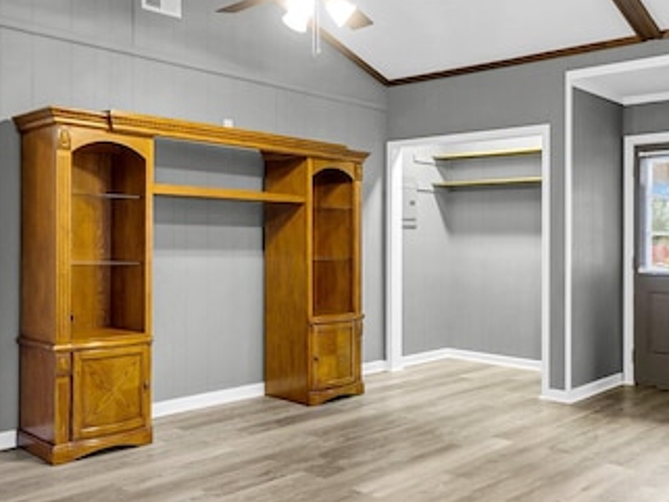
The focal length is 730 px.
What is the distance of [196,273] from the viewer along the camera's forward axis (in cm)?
540

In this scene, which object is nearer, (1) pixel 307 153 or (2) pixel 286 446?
(2) pixel 286 446

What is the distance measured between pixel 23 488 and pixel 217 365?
1920mm

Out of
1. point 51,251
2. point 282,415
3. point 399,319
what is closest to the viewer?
point 51,251

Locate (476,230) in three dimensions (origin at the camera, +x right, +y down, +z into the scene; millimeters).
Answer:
(1454, -215, 7335)

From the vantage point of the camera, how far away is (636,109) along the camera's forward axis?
6.16 m

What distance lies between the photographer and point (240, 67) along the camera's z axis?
18.3 ft

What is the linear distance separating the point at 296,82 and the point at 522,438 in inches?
130

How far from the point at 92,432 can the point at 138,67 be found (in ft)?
7.93

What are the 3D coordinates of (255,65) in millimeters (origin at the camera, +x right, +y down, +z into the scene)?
(-610, -1450, 5681)

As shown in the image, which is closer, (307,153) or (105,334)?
(105,334)

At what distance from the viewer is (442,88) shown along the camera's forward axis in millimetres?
6362

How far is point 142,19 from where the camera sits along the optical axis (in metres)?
5.02

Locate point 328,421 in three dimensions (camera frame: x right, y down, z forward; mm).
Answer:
(-36, 1174, 5027)

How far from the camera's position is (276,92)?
5848 millimetres

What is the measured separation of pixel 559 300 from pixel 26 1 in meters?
4.27

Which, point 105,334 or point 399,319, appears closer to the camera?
point 105,334

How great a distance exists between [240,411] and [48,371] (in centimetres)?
155

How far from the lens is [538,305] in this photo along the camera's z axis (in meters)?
6.81

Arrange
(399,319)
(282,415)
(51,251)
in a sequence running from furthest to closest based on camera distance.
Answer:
(399,319)
(282,415)
(51,251)

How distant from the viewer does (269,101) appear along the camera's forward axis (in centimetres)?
581

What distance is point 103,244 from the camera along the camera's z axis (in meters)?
4.84

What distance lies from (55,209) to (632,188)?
15.3ft
